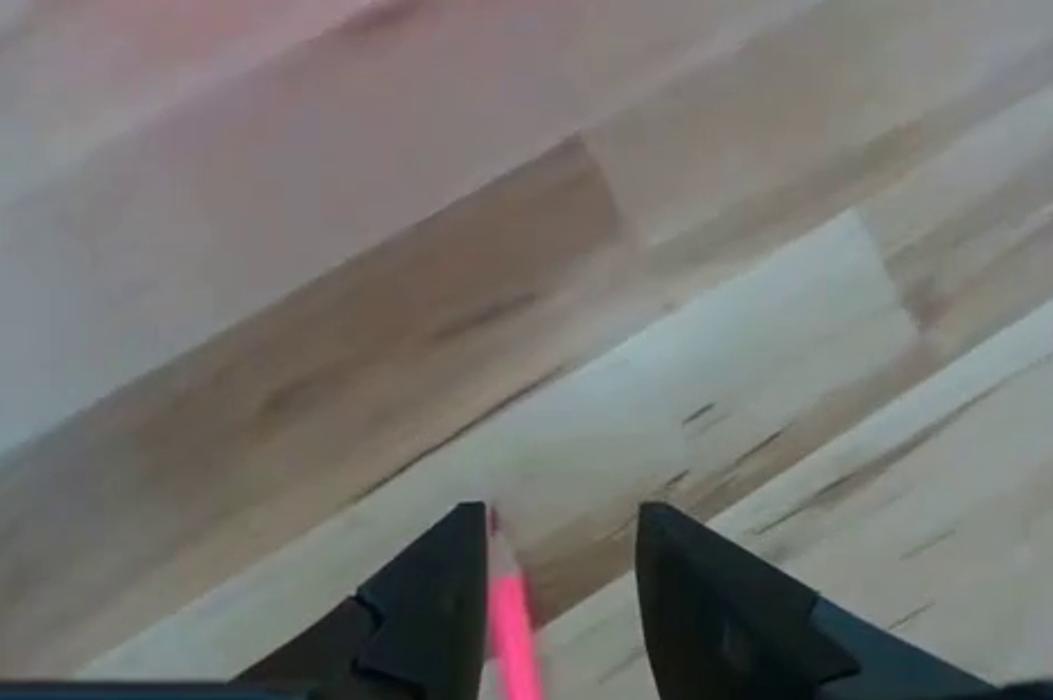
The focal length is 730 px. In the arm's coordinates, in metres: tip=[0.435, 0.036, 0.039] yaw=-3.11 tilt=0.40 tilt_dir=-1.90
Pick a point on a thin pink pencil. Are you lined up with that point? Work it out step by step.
Thin pink pencil: pixel (509, 590)
Where the gripper would land: (520, 506)
Gap right in the image ≈ -0.002 m
Gap up in the image ≈ -0.018 m
Image right, in the arm's axes = (cos(yaw), sin(yaw)) = (cos(-3.11), sin(-3.11)) = (-1.000, -0.032)
Image up, in the arm's axes = (-sin(yaw), cos(yaw)) = (0.032, -1.000)
Move = gap right × image right + gap up × image up = -0.002 × (-1.000, -0.032) + (-0.018) × (0.032, -1.000) = (0.001, 0.018) m
New position = tip + move = (0.435, 0.036) + (0.001, 0.018) = (0.436, 0.054) m
Distance to move = √(0.001² + 0.018²) = 0.018 m
Lined up (within 0.02 m)? 0.018 < 0.02, so yes
